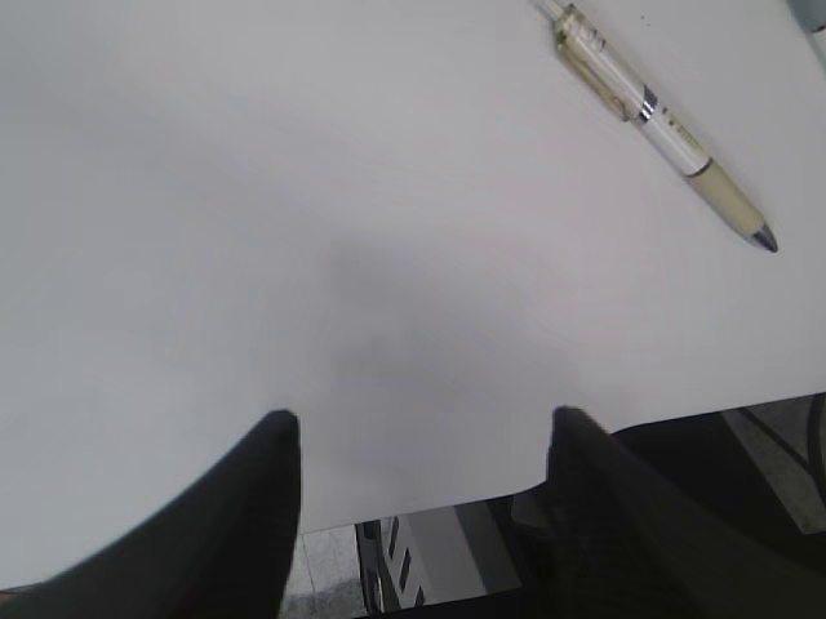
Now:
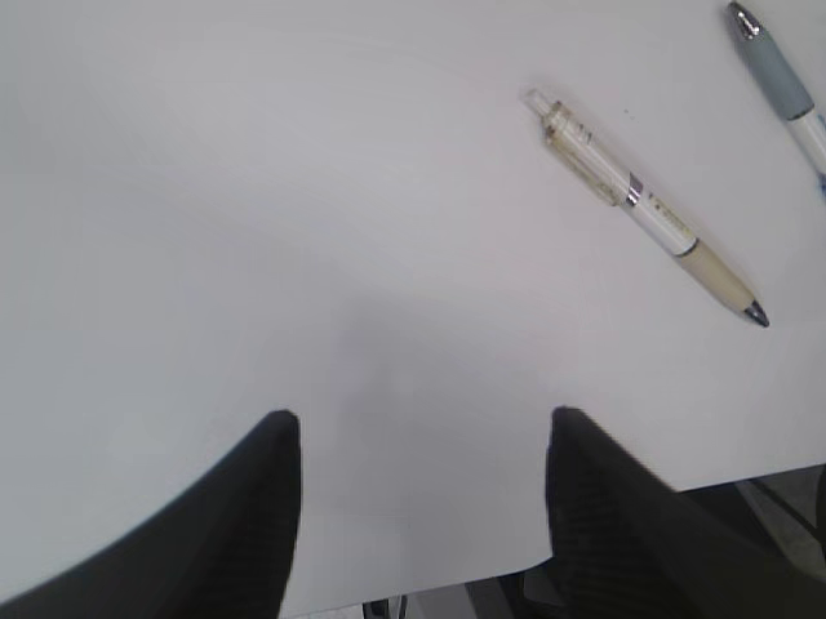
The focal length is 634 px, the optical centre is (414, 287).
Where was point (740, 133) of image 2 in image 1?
[762, 45]
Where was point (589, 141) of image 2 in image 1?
[602, 48]
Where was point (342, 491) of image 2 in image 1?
[336, 416]
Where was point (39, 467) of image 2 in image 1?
[20, 388]
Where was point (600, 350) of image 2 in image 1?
[603, 275]
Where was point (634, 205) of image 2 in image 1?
[647, 121]
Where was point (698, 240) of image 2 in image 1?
[711, 160]
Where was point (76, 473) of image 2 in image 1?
[60, 395]
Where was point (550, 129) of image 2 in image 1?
[561, 35]
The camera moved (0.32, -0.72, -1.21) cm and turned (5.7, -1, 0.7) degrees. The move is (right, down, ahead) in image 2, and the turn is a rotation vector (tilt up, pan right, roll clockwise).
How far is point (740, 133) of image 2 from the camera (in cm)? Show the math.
Same point in image 1: (762, 45)
Lens distortion: small
Without the rotation = (762, 45) rotated by (-5.7, 1, -0.7) degrees = (762, 109)
Disparity in y = 109 − 133 = -24 px
Pixels from centre = 109 − 287 = -178 px
Depth = (focal length × move down − pixels from centre × move ahead) / disparity = (634 × (-0.72) − (-178) × (-1.21)) / (-24) = (-456.48 − 215.38) / (-24) = -671.86 / (-24) = 28.0 cm
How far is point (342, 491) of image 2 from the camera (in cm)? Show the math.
Same point in image 1: (336, 416)
Lens distortion: small
Without the rotation = (336, 416) rotated by (-5.7, 1, -0.7) degrees = (347, 484)
Disparity in y = 484 − 491 = -7 px, too small to triangulate
Depth ≈ 28.1 cm
